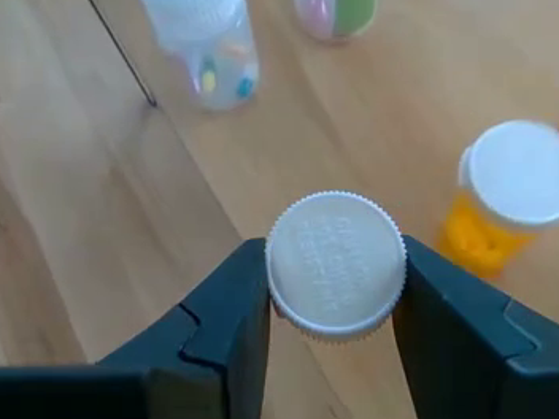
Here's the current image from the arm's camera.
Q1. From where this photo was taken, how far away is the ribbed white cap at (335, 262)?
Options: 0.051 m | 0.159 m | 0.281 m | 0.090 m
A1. 0.090 m

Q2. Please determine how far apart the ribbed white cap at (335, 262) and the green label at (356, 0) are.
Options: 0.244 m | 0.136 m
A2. 0.136 m

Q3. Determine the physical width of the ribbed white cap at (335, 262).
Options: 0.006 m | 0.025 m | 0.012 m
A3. 0.025 m

